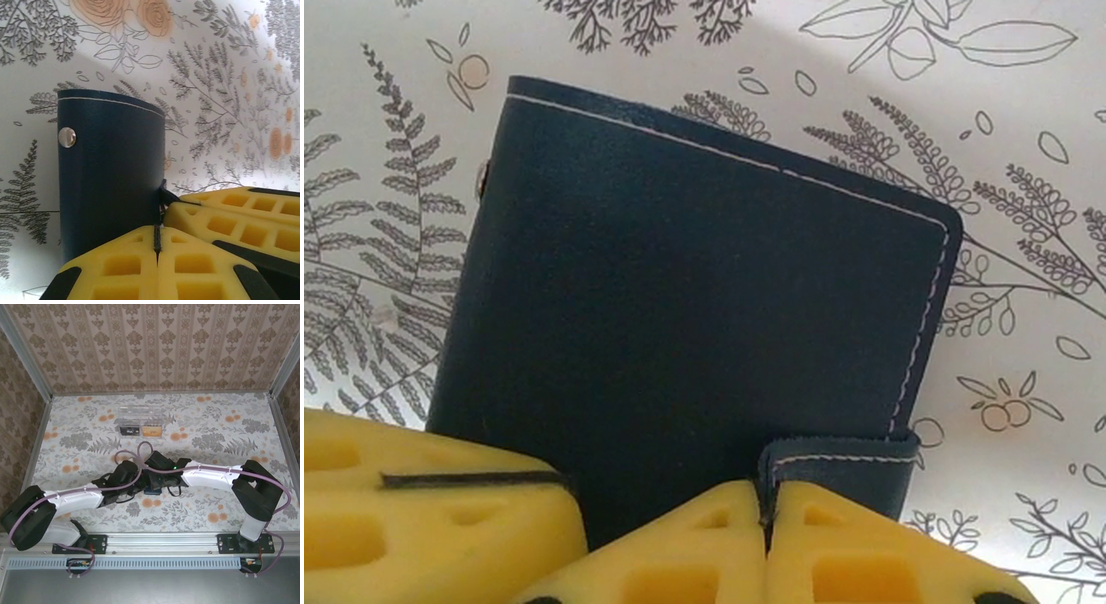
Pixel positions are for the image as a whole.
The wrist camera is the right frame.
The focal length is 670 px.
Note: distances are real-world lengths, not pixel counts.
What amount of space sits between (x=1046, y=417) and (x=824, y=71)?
78 mm

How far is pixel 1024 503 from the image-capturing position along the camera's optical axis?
122mm

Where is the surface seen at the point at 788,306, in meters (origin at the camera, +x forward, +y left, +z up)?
(0.101, -0.013, 0.000)

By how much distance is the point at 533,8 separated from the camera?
0.140m

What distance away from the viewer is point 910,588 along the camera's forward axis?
0.223 ft

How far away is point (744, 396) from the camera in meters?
0.102

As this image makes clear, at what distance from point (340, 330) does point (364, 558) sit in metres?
0.103

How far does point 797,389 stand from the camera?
104mm

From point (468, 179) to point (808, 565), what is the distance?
112 mm

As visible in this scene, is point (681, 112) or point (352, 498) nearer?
point (352, 498)

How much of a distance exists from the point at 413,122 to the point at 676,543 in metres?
0.116

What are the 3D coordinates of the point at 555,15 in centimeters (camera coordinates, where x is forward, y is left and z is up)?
(13.9, 3.1, 6.0)

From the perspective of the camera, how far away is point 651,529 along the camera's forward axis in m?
0.080

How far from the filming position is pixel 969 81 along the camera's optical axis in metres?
0.119

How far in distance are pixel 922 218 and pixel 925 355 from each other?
2.3 cm

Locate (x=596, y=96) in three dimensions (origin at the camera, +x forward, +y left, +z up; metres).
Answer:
(0.094, 0.015, 0.029)

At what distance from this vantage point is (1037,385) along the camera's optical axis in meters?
0.120

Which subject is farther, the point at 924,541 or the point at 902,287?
the point at 902,287

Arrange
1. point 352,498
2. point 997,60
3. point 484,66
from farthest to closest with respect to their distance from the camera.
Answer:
1. point 484,66
2. point 997,60
3. point 352,498

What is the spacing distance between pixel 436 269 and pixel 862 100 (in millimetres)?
98

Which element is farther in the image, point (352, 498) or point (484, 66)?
point (484, 66)

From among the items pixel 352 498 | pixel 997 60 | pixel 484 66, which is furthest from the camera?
pixel 484 66

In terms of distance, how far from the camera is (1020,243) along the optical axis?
118mm
